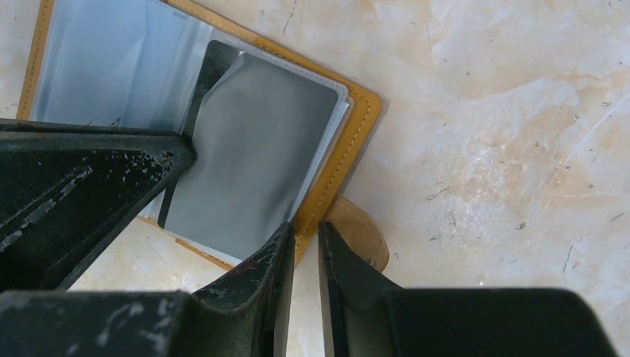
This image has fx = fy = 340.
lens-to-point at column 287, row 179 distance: 14.8 centimeters.
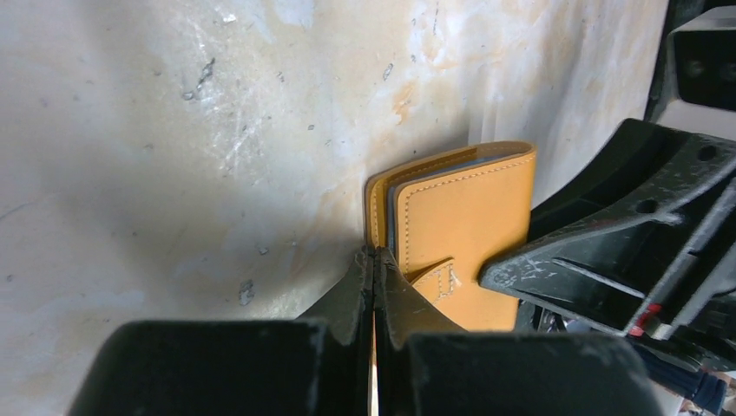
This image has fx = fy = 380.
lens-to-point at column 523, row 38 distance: 18.1 centimeters.
